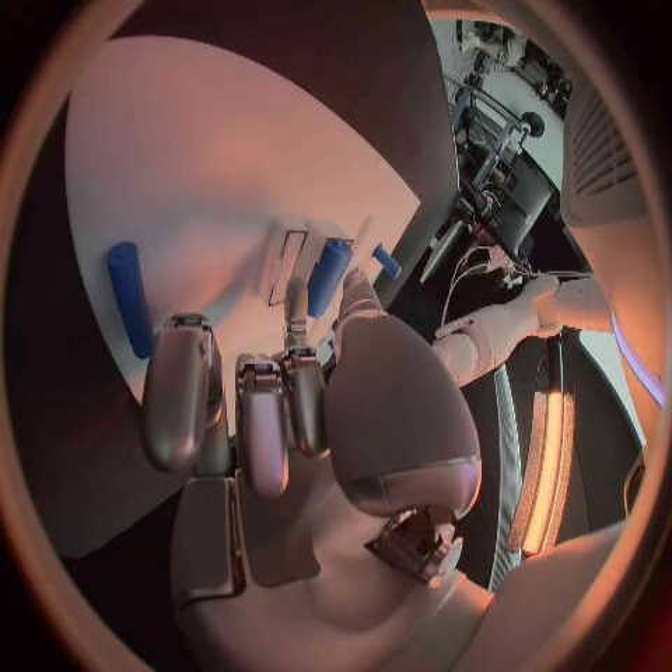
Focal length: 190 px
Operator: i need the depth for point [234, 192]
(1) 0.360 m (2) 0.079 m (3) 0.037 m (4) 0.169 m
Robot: (2) 0.079 m
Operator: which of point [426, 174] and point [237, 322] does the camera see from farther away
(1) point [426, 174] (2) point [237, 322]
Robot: (1) point [426, 174]
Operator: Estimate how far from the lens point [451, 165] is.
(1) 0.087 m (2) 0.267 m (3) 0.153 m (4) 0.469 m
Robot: (2) 0.267 m
